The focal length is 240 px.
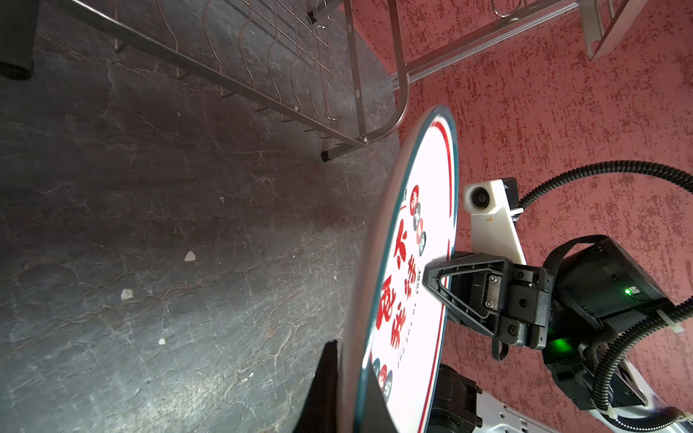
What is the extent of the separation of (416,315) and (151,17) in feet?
1.08

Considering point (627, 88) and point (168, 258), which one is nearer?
point (168, 258)

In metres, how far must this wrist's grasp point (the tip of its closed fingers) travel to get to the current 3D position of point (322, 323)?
0.27

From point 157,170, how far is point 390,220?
8.47 inches

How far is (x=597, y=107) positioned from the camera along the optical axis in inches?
22.08

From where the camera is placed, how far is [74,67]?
16.9cm

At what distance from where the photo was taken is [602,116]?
55.5cm

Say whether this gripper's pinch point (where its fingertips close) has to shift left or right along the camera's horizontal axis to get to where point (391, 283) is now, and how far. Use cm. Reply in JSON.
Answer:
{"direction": "right", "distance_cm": 2.6}

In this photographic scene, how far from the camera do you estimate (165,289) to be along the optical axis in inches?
7.71

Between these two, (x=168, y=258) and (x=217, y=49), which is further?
(x=217, y=49)

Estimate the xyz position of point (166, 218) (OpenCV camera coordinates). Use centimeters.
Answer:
(-14.8, 0.3, 20.4)

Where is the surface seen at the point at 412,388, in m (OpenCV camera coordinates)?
(0.051, 0.121, 0.181)

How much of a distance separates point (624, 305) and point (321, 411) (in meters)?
0.30

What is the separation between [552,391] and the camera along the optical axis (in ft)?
1.92

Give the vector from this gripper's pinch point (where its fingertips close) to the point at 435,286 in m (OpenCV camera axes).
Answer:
(0.077, 0.006, 0.110)

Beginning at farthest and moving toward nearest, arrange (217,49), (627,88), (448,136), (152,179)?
(627,88)
(217,49)
(152,179)
(448,136)

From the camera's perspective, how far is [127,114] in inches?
7.48

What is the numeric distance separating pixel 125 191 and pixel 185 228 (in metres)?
0.05

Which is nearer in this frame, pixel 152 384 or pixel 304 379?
pixel 152 384

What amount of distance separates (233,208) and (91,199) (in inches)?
4.18

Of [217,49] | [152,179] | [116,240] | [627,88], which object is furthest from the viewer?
[627,88]

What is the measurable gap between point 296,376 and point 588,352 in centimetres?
31.0

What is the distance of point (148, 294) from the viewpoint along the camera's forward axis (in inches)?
7.35

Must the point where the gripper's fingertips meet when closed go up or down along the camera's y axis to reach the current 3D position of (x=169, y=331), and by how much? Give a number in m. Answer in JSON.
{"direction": "down", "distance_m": 0.037}

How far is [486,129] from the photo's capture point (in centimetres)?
68.4

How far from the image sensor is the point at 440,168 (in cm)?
17.2

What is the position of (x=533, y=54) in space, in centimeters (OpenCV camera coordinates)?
(49.2, -39.1, 63.2)
